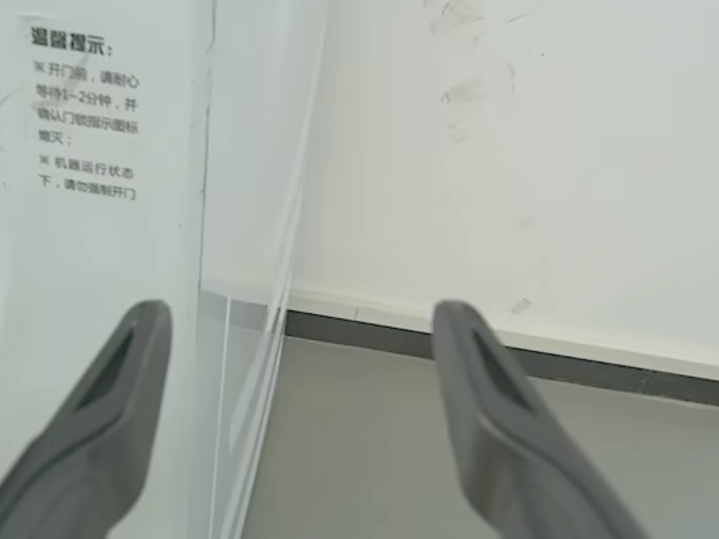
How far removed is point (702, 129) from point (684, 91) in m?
0.051

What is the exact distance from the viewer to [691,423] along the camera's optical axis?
93.0cm

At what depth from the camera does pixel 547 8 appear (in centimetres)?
74.9

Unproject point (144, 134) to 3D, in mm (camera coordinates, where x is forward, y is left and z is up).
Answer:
(187, 62, 39)

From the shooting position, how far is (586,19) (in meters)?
0.752

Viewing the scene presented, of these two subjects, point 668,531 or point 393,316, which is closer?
point 668,531

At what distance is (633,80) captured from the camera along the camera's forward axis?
0.779 meters

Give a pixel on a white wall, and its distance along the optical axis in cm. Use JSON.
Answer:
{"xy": [581, 73], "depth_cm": 77.8}

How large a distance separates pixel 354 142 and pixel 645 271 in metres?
0.403

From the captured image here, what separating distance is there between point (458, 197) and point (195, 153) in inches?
27.03

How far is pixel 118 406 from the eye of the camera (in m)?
0.085

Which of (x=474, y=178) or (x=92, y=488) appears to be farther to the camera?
(x=474, y=178)

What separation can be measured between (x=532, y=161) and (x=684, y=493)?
16.85 inches

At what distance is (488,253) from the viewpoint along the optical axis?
0.886 m

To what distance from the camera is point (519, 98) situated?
794 mm

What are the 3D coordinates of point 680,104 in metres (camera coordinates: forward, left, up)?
(0.787, -0.358, 0.185)

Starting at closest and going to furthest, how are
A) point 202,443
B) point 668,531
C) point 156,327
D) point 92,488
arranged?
point 92,488, point 156,327, point 202,443, point 668,531

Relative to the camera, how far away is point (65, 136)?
18.8 cm
